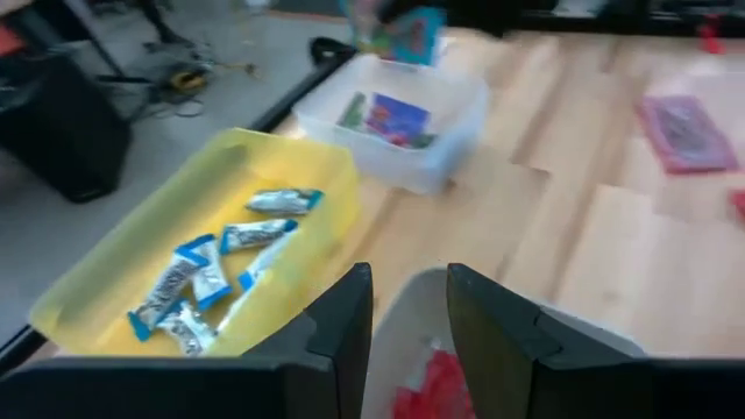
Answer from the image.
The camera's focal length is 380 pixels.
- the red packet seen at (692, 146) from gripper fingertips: 38.2 cm
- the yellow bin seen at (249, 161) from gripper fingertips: 38.7 cm
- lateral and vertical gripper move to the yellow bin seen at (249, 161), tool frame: left: 16.3 cm; down: 4.0 cm
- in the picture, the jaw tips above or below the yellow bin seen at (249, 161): below
